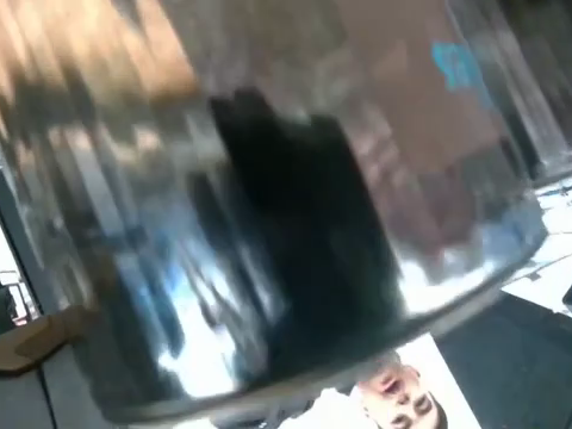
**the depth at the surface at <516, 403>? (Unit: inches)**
3.0

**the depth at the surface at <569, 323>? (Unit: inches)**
2.9

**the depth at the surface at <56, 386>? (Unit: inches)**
2.3

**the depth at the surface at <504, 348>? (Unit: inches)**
3.1

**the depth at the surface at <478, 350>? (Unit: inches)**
3.4

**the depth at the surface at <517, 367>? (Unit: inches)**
3.0

